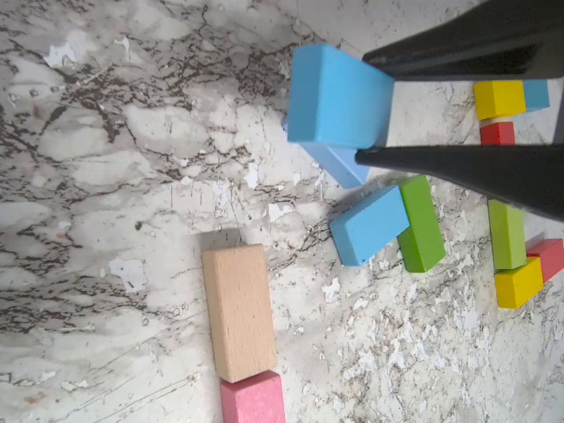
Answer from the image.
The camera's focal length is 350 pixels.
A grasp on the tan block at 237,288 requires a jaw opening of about 0.03 meters.
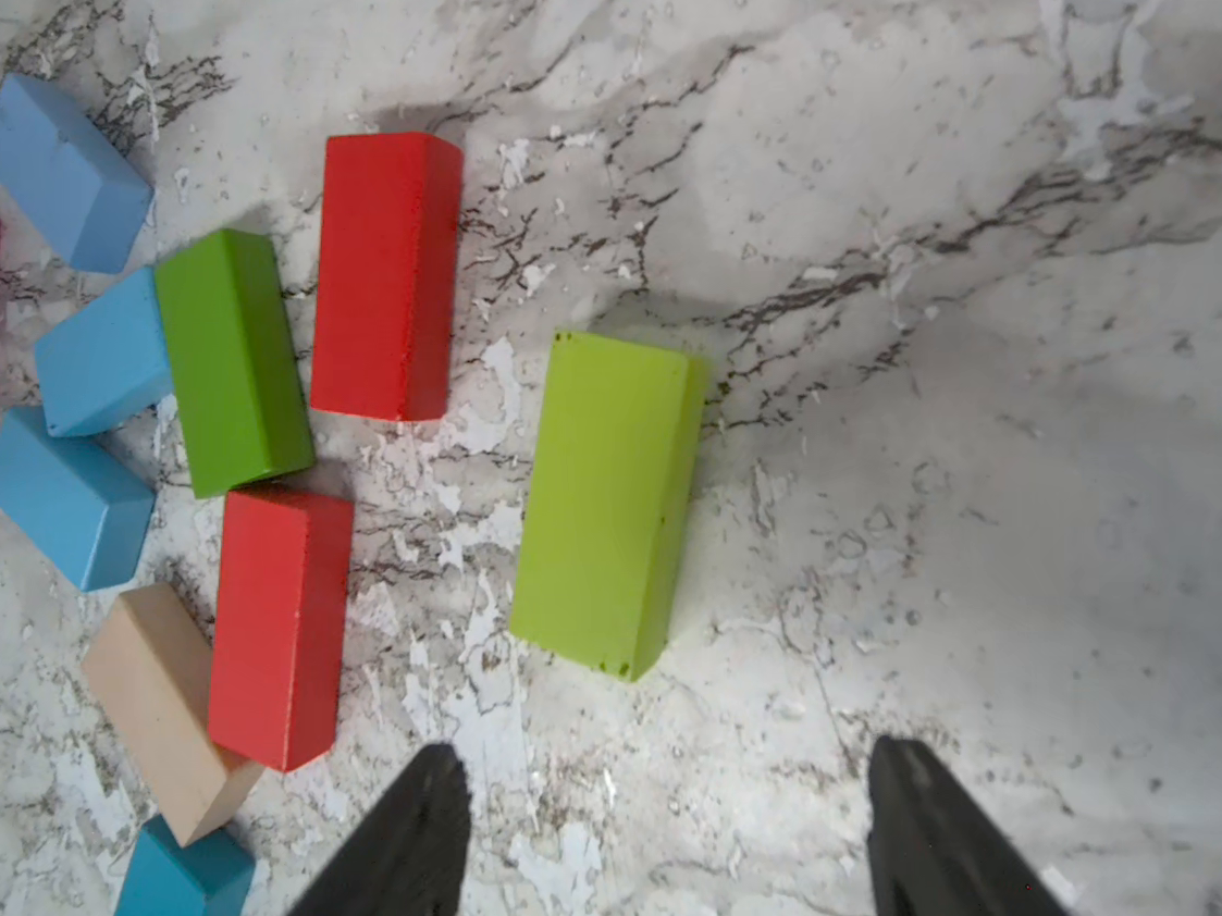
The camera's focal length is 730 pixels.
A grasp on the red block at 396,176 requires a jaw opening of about 0.03 meters.
